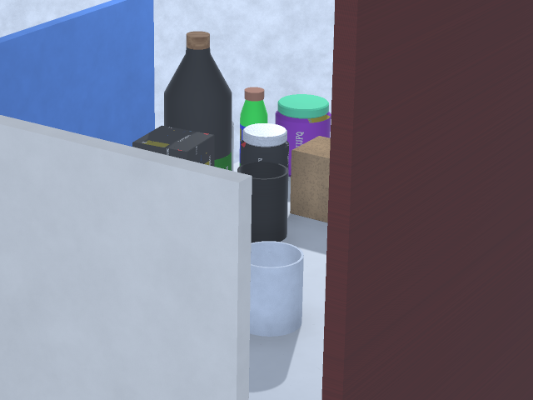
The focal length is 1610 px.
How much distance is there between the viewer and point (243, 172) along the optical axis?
2235 mm

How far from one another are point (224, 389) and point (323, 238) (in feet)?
2.749

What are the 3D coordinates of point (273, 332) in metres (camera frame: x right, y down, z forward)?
(0.009, 0.161, 1.952)

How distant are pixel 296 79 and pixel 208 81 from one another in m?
2.978

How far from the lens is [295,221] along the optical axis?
229.7 cm

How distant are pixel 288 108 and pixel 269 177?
0.667 ft

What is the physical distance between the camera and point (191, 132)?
78.82 inches

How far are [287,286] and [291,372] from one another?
11.9cm

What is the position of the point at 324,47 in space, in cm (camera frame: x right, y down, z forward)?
(17.9, -47.2, 498.2)

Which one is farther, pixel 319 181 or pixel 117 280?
pixel 319 181

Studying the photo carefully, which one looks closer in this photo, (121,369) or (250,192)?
(250,192)

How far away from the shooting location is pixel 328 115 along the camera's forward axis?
244.7cm

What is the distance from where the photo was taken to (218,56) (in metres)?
4.966

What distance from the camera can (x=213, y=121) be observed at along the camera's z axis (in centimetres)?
205.6

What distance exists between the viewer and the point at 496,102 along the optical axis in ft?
4.905

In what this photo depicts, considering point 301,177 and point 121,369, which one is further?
point 301,177

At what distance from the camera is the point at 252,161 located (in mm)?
2258
